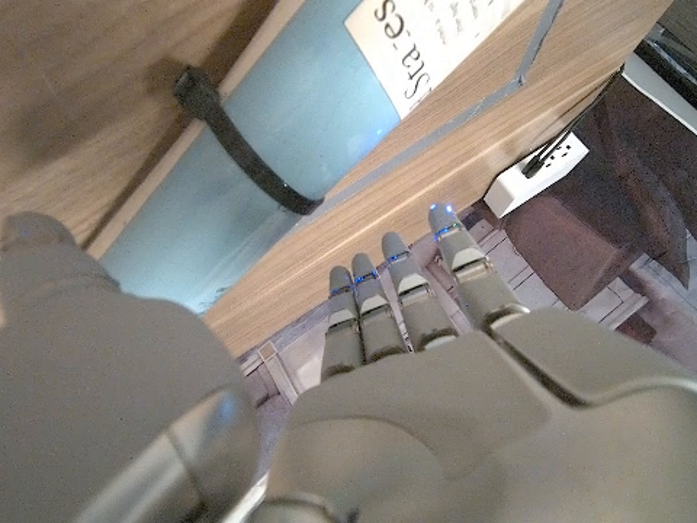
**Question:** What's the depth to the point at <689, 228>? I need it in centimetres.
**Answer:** 53.4 centimetres

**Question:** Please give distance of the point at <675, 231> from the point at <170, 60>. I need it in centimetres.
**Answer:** 72.2 centimetres

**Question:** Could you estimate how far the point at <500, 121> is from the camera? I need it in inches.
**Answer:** 13.7 inches

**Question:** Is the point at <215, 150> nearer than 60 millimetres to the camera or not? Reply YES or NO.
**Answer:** NO

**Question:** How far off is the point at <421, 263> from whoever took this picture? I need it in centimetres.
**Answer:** 54.9 centimetres

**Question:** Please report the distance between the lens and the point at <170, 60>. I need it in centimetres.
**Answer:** 12.7 centimetres

